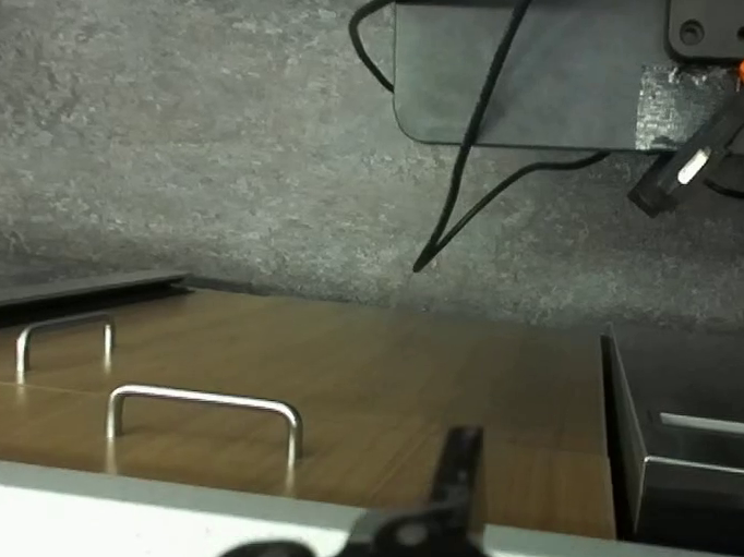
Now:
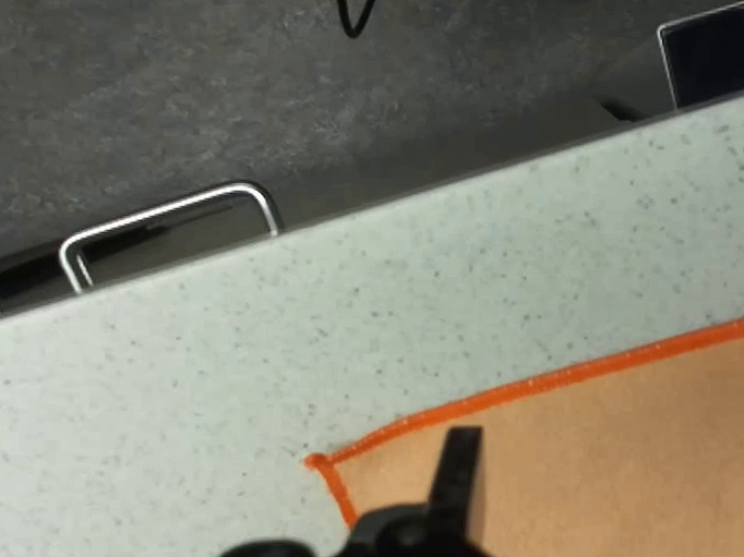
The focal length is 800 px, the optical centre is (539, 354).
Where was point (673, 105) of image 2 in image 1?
[631, 516]
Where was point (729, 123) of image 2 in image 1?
out of view
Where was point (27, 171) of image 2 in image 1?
[89, 181]
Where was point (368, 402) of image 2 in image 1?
out of view
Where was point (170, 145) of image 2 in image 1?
[225, 213]
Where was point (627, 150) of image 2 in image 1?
out of view
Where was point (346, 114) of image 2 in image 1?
[389, 253]
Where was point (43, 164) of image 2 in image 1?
[106, 181]
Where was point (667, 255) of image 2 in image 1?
out of view
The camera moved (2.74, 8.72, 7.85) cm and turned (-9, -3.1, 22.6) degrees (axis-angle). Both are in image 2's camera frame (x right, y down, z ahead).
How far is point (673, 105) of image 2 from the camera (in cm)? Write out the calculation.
Match in image 1: (631, 516)
Lens distortion: small
Corrected for the turn = (631, 516) rotated by (9, 3.1, -22.6) degrees = (703, 337)
Shift in y = 337 - 105 = 232 px
Pixels from centre = 337 - 354 = -17 px
Depth = (focal length * move down - pixels from centre * move ahead) / shift = (800 * 8.72 - (-17) * 7.85) / 232 = (6976 - (-133.45)) / 232 = 7109.45 / 232 = 30.6 cm
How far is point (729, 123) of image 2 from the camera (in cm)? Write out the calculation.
Match in image 1: out of view, so can't triangulate
Depth by eye ≈ 24.4 cm
